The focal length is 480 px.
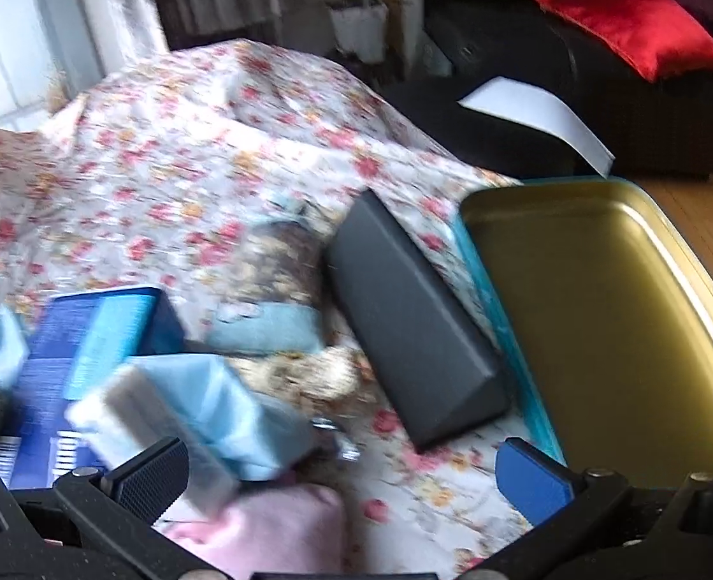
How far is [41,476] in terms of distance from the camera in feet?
0.61

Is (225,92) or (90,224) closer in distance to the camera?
(90,224)

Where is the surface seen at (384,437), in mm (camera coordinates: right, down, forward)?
(16, 82, 257)

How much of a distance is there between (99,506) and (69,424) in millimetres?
170

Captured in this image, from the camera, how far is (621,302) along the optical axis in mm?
337

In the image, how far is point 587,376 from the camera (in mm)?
294

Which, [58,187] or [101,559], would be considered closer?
[101,559]

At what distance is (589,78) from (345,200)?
2.492ft

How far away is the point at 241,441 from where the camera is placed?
0.19 metres

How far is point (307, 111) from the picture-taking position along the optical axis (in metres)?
0.53

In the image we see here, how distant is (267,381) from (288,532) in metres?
0.09

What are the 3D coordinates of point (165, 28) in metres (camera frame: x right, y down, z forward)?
(-0.365, -0.521, 0.779)

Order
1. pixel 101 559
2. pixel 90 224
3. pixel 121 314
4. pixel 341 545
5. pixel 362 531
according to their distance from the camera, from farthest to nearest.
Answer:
1. pixel 90 224
2. pixel 121 314
3. pixel 362 531
4. pixel 341 545
5. pixel 101 559

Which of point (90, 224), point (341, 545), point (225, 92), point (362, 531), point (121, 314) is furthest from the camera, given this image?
point (225, 92)

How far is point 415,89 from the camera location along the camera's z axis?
30.97 inches

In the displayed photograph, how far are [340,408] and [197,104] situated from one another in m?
0.46

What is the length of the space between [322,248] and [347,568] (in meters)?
0.21

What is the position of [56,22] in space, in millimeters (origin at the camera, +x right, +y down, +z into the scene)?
(-827, -776, 984)

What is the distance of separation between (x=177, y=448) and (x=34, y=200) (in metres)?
0.44

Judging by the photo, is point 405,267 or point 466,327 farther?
point 405,267

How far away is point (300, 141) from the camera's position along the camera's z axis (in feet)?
1.47

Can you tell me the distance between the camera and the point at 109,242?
0.40 metres

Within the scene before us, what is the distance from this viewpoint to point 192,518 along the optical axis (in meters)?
0.18
